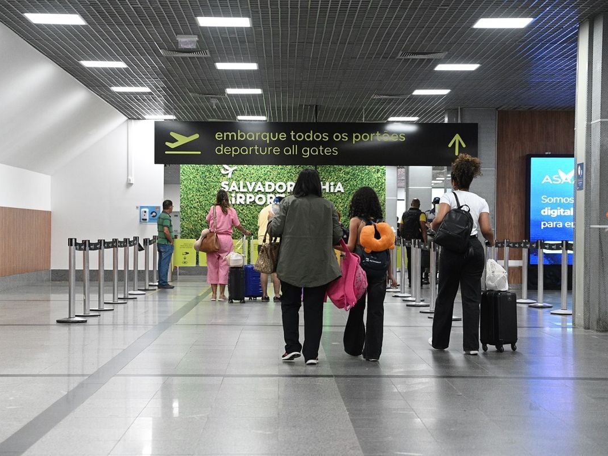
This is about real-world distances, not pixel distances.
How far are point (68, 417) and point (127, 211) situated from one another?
13159mm

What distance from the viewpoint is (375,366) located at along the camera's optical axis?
246 inches

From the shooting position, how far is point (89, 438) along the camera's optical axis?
3981 millimetres

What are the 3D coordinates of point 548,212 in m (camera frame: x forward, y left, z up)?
(14.80, -4.78, 0.30)

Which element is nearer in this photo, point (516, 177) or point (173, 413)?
point (173, 413)

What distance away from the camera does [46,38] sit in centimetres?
972

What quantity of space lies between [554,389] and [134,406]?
2.90 meters

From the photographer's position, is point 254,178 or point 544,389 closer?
point 544,389

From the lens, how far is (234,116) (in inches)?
628

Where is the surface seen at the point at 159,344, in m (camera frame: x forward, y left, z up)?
(7.33, 1.41, -1.13)

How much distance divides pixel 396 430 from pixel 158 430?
132 cm

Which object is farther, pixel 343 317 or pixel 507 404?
pixel 343 317

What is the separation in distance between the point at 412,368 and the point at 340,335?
2101 millimetres

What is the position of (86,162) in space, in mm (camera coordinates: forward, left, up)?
(17163, 4979, 1507)

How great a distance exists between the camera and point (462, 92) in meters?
13.2

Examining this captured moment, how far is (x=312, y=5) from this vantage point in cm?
812

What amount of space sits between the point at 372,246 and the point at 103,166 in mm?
12075

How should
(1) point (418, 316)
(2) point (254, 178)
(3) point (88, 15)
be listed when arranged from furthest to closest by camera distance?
(2) point (254, 178)
(1) point (418, 316)
(3) point (88, 15)

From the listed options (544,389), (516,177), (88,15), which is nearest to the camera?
(544,389)

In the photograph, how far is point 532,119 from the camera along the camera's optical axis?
15116 millimetres

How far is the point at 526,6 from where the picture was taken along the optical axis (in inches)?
324

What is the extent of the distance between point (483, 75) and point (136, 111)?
7486 millimetres

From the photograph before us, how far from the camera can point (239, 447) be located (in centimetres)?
382
